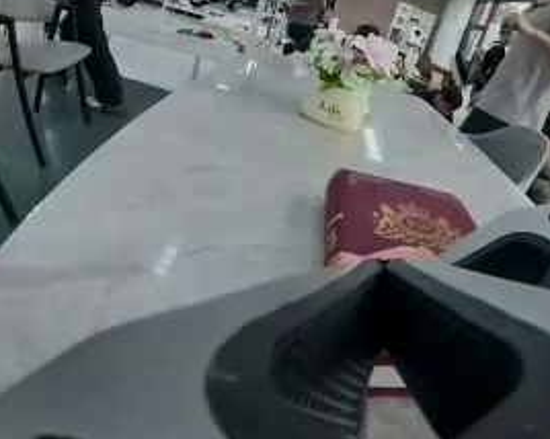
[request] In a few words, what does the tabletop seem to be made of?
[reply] Pale, glossy marble-like stone
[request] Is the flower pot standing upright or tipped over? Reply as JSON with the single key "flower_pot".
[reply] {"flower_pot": "upright"}
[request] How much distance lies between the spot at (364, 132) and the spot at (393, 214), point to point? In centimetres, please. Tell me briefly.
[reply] They're about 33.0 cm apart.
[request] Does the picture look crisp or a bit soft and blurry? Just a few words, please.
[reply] A bit soft and blurry
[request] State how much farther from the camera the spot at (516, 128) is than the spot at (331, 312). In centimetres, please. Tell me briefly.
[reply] It's 78.0 cm farther away.
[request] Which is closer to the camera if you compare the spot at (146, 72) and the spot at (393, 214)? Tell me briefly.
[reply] The spot at (393, 214) is nearer.
